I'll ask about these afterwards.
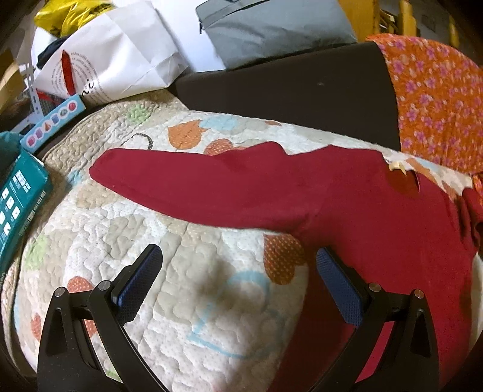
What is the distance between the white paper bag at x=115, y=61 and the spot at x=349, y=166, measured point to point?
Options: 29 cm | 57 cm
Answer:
57 cm
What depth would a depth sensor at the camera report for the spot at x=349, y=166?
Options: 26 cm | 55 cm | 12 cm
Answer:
26 cm
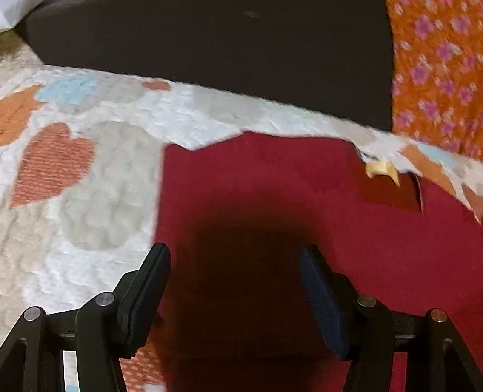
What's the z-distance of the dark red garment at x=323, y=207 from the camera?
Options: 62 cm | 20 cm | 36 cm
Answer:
20 cm
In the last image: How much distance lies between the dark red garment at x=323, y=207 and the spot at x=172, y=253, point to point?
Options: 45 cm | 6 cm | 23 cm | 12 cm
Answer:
12 cm
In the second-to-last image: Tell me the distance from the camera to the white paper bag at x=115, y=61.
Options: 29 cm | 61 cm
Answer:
29 cm
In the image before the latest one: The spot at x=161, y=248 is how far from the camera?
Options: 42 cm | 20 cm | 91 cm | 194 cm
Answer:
20 cm
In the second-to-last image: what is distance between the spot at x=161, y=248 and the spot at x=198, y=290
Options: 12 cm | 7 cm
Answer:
7 cm
